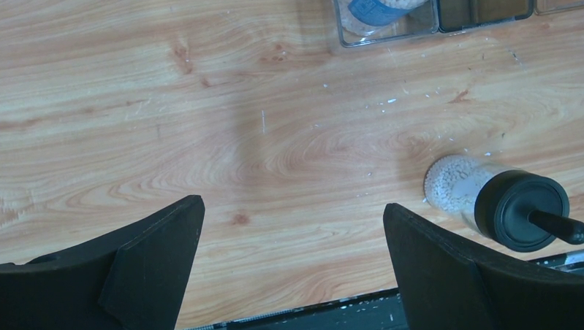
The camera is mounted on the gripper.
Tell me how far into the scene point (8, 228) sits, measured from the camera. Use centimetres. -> about 31.4 centimetres
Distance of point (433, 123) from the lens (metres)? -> about 0.330 metres
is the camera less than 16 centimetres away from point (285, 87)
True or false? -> false
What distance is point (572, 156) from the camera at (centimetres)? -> about 34.9 centimetres
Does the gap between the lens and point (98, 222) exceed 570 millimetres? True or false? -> false
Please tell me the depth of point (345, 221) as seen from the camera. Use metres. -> about 0.341 metres
